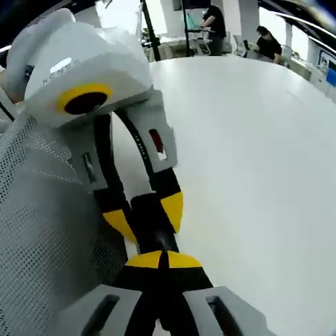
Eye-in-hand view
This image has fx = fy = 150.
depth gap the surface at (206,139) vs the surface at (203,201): 59 mm
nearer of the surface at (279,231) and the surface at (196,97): the surface at (279,231)
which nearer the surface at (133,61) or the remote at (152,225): the surface at (133,61)
